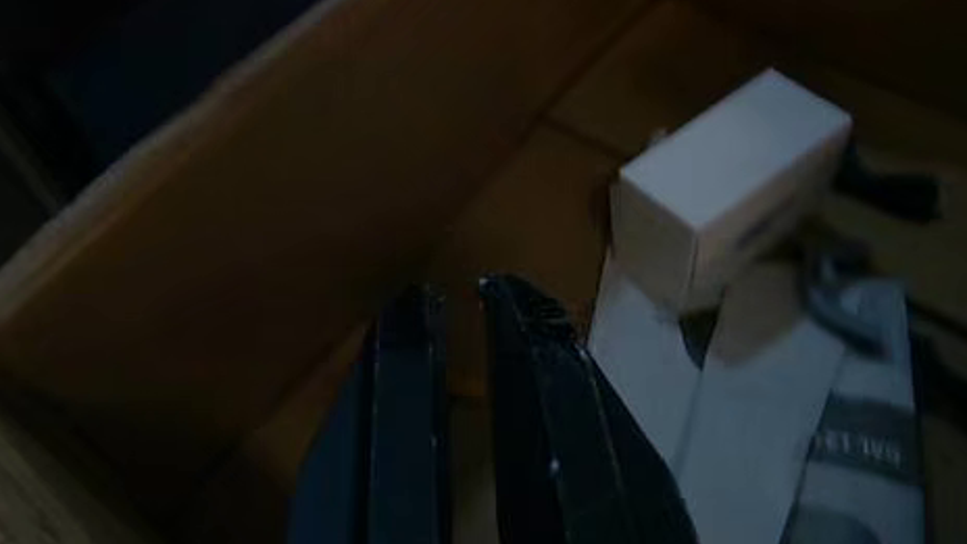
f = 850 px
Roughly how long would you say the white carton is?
about 112 mm
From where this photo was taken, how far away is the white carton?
about 349 mm
